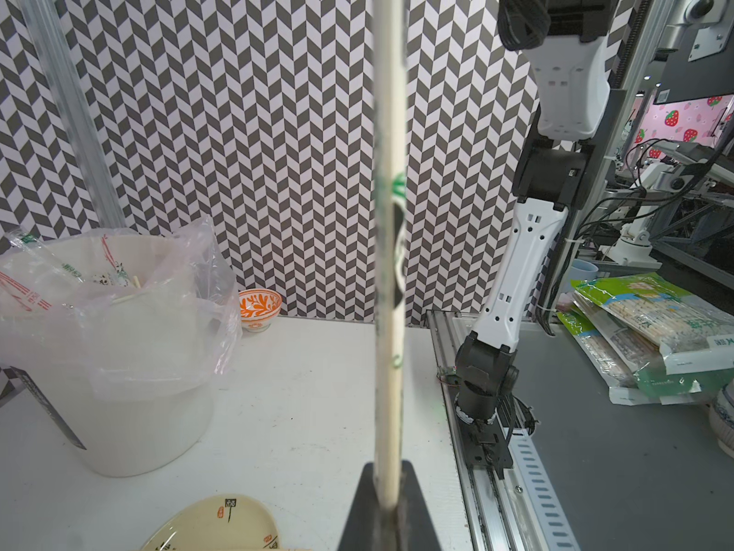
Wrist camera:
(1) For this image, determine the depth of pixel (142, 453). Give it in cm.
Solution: approx. 37.6 cm
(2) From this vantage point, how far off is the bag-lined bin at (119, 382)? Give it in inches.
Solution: approx. 11.4 in
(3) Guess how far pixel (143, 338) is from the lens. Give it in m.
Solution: approx. 0.310 m
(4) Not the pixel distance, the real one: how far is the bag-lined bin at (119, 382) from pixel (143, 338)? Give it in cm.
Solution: approx. 4.2 cm
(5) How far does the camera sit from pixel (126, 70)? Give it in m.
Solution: approx. 0.569 m
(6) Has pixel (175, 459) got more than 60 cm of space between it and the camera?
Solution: no
